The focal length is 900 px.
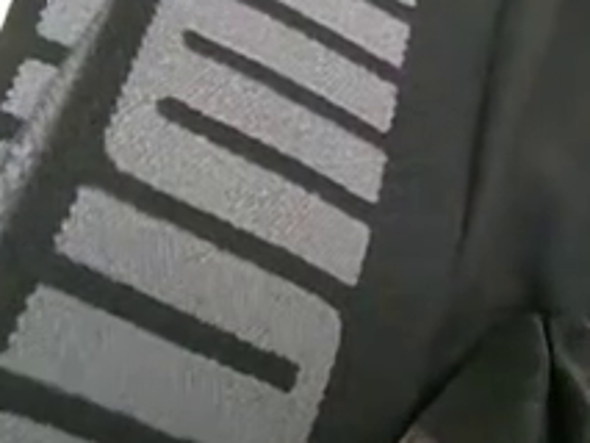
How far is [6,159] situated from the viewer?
4.05 inches

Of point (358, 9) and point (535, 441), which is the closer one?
point (535, 441)

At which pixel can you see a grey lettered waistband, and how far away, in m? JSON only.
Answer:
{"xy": [225, 175], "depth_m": 0.102}

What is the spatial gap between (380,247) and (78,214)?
0.107 feet

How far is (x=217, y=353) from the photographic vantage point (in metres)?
0.098

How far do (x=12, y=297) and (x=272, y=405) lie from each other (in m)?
0.029

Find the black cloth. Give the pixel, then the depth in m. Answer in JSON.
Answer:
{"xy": [549, 300], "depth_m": 0.110}

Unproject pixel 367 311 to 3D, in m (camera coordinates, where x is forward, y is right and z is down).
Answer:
(0.102, 0.008, 0.010)

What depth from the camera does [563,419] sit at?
84 mm

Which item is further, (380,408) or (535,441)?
(380,408)

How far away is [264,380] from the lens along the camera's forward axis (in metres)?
0.098

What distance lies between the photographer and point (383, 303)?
0.337 feet

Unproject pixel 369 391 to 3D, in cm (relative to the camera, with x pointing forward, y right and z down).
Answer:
(10.0, 0.9, 1.9)

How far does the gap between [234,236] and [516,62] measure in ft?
0.146

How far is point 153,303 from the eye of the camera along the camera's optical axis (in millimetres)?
98

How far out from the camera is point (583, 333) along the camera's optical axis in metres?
0.095

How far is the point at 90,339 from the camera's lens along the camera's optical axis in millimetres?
97
